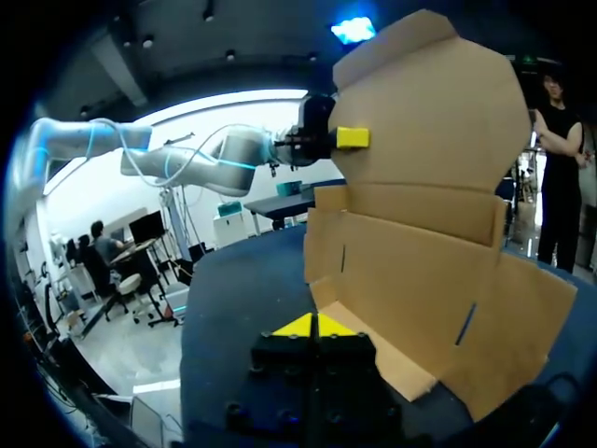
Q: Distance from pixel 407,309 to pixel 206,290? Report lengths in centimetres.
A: 39.6 centimetres
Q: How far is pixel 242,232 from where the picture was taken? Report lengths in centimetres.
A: 274.2 centimetres
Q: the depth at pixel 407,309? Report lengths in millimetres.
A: 173 millimetres
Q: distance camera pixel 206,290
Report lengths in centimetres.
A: 38.3 centimetres
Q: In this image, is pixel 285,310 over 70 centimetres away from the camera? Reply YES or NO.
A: NO
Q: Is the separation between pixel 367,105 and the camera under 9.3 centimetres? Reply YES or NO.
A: NO
